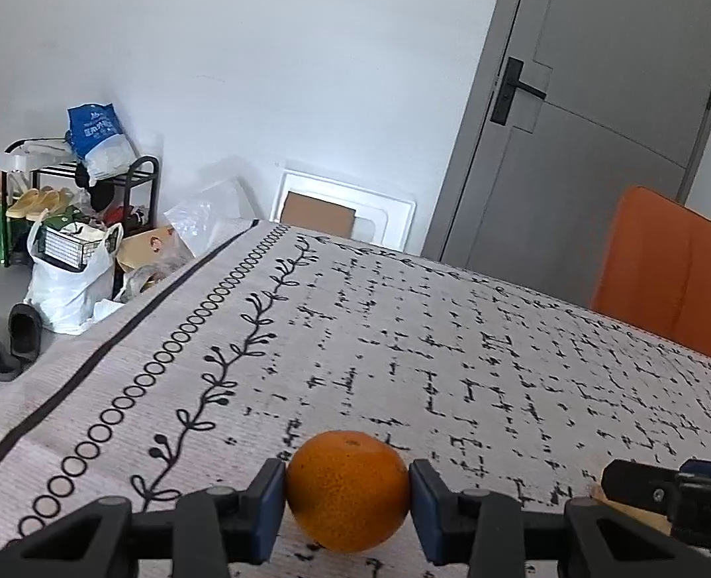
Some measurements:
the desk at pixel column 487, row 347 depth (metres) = 0.3
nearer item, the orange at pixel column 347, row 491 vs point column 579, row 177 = orange at pixel column 347, row 491
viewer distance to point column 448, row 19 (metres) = 1.4
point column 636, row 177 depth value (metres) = 1.5
